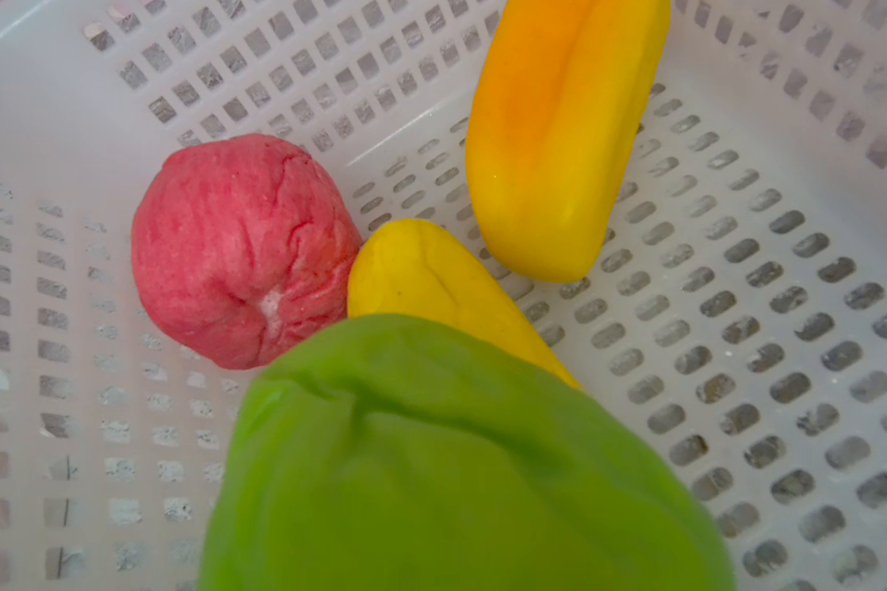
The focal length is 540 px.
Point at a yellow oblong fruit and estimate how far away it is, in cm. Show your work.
Pixel: (563, 92)
Edges: (485, 63), (642, 113)
Size in the image = sqrt((642 - 485)^2 + (113 - 63)^2) = 165 px
Actual size: about 4.9 cm
Depth = focal length * actual size / size in the image = 540 * 4.9 / 165 = 16.0 cm
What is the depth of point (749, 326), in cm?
16.1
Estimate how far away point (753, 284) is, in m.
0.166
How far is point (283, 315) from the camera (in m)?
0.169
